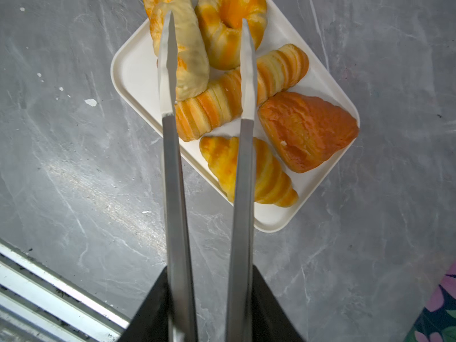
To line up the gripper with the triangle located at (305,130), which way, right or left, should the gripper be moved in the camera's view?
Right
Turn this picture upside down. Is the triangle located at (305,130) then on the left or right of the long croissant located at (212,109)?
Left
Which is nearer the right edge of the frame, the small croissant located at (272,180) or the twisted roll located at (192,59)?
The small croissant
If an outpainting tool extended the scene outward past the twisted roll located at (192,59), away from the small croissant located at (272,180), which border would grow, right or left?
Left
